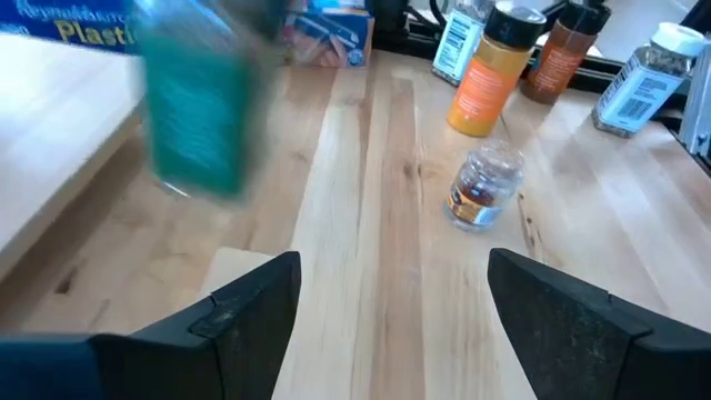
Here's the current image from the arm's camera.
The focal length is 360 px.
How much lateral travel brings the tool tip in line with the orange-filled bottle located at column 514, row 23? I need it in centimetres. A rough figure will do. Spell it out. right by eleven centimetres
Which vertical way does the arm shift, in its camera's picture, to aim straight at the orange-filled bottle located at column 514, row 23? up
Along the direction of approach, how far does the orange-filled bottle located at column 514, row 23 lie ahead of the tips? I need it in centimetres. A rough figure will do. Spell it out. twenty-two centimetres
